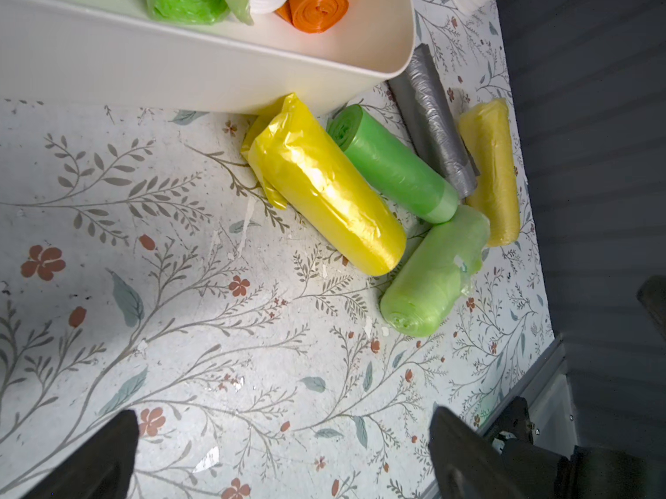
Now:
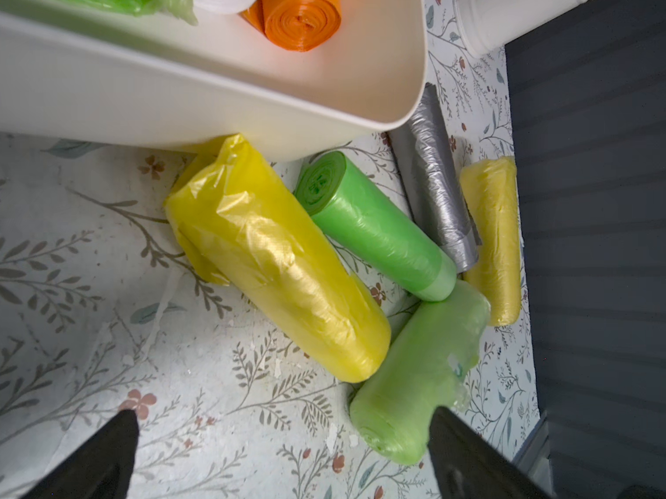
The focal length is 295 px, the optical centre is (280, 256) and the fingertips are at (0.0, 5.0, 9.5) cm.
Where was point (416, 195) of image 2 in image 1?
[421, 139]
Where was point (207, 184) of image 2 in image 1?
[279, 126]
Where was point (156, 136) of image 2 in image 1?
[237, 102]
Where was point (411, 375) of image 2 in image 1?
[426, 271]
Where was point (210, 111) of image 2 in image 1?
[272, 78]
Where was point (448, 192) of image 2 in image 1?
[446, 131]
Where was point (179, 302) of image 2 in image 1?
[256, 220]
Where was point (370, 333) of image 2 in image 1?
[391, 234]
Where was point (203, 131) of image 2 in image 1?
[267, 94]
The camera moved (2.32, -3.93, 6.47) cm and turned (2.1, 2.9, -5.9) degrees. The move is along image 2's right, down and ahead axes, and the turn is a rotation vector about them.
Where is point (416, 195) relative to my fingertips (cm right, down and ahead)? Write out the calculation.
Same point in image 1: (421, 139)
Lens distortion: small, but non-square pixels can throw off triangulation
Depth by eye ≈ 24.5 cm
Right of the camera ≈ 11.3 cm
Down from the camera ≈ -4.8 cm
Offset = (right, down, depth) - fingertips = (11.3, -4.8, 24.5) - (0.0, 5.0, 9.5) = (11.3, -9.8, 15.0) cm
Between the fingers? no
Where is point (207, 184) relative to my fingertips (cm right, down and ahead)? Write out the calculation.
Same point in image 1: (279, 126)
Lens distortion: small
Corrected for the turn = (279, 126) rotated by (-2.1, -2.9, 5.9) degrees = (277, 138)
Shift in x = 277 - 207 = 70 px
Pixels from centre = 277 - 280 = -3 px
Depth = (focal length * move right - pixels from centre * move ahead) / shift = (295 * 2.32 - (-3) * 6.47) / 70 = (684.4 - (-19.41)) / 70 = 703.81 / 70 = 10.1 cm
Right of the camera = (x - centre x) * depth / focal length = (207 - 280) * 10.1 / 295 = -2.5 cm
Down from the camera = (y - centre y) * depth / focal length = (184 - 256) * 10.1 / 295 = -2.5 cm
Offset = (right, down, depth) - fingertips = (-2.5, -2.5, 10.1) - (0.0, 5.0, 9.5) = (-2.5, -7.5, 0.6) cm
Between the fingers? no
